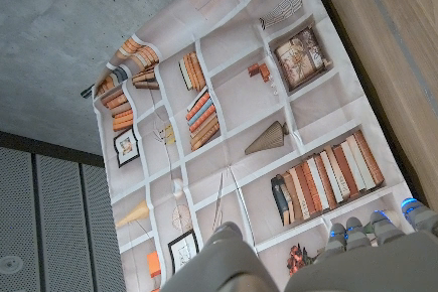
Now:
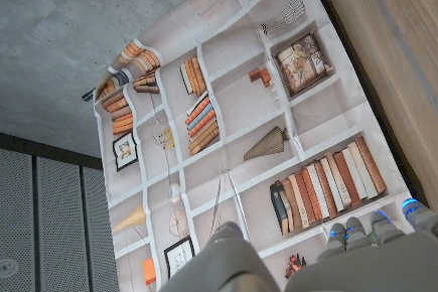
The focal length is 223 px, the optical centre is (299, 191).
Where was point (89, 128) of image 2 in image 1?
[87, 125]
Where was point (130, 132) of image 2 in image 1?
[131, 128]
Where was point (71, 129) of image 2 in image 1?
[70, 126]
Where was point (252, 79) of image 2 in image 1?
[251, 74]
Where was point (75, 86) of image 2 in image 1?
[72, 83]
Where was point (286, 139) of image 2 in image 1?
[286, 133]
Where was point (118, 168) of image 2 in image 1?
[120, 164]
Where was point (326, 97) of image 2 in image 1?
[325, 91]
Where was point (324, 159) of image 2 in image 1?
[324, 152]
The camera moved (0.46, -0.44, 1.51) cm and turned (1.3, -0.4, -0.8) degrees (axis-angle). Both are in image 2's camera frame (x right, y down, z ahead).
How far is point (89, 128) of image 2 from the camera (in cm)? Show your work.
Match in image 1: (87, 125)
Lens distortion: small, but non-square pixels can throw off triangulation
Estimated depth ≈ 120.8 cm
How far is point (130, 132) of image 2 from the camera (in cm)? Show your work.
Match in image 1: (131, 128)
Lens distortion: small, but non-square pixels can throw off triangulation
Estimated depth ≈ 74.5 cm
